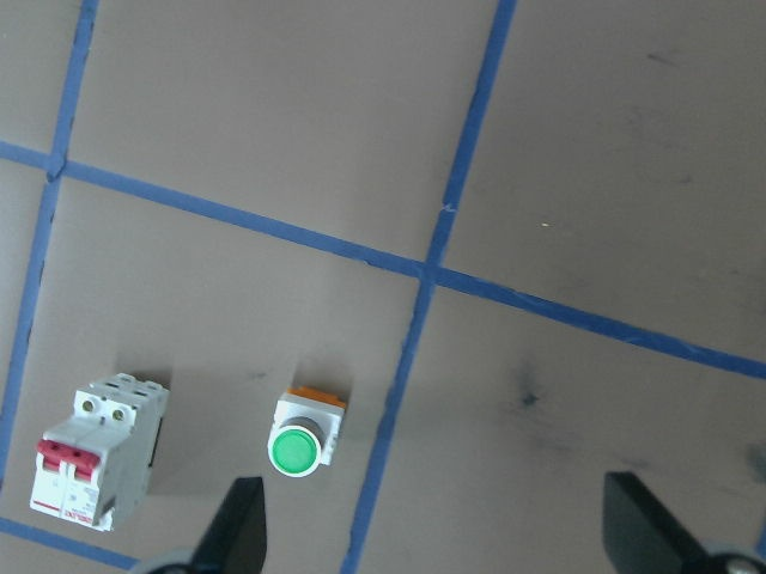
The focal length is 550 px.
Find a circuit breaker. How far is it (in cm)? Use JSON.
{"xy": [92, 450], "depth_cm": 28.2}
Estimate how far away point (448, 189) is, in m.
0.33
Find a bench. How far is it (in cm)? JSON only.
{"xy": [575, 142], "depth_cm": 32.1}
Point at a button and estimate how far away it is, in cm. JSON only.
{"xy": [304, 437], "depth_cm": 28.5}
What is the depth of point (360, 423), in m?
0.34
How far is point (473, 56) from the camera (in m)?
0.32
